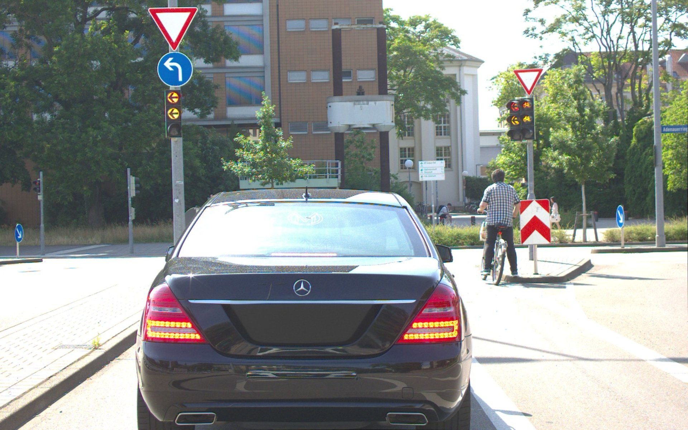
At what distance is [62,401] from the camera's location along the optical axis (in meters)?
8.70

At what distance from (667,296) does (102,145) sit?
4341cm

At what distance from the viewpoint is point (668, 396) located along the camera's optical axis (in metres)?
9.23

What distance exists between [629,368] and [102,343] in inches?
185

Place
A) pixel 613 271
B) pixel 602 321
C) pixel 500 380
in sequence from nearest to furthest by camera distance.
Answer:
pixel 500 380
pixel 602 321
pixel 613 271

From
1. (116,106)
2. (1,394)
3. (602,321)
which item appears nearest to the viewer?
(1,394)

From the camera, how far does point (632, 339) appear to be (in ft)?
41.7

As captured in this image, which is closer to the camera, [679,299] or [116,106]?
[679,299]

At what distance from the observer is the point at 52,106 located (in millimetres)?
70334

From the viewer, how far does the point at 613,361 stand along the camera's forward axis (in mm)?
11193

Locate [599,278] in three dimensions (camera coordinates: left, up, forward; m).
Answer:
(-4.44, -1.17, 21.14)

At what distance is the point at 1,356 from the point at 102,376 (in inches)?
40.1

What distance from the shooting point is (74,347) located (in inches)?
433

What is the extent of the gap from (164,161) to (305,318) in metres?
54.5

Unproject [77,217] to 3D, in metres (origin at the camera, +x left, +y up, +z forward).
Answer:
(15.09, -0.38, 70.23)

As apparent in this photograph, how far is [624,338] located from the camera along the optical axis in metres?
13.0

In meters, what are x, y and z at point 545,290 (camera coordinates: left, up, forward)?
(-3.16, -1.22, 19.01)

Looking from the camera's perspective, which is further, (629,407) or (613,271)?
(613,271)

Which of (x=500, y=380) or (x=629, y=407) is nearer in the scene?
(x=629, y=407)

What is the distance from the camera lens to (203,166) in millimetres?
61875

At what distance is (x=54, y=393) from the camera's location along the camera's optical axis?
28.4 ft

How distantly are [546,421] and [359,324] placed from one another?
268 centimetres

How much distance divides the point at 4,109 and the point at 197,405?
52307mm
